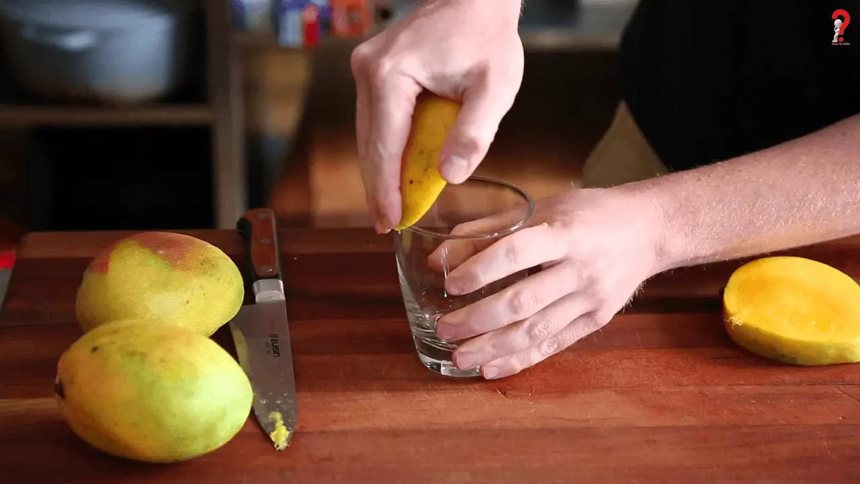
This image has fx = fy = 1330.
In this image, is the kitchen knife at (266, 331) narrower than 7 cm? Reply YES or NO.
YES.

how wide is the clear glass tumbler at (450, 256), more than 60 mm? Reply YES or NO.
YES.

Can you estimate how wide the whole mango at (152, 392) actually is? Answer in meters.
About 0.077 m.

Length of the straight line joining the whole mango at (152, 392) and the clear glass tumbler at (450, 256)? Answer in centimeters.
About 20.9 cm.

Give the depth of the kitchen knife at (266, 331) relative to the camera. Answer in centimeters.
About 88.8 cm.

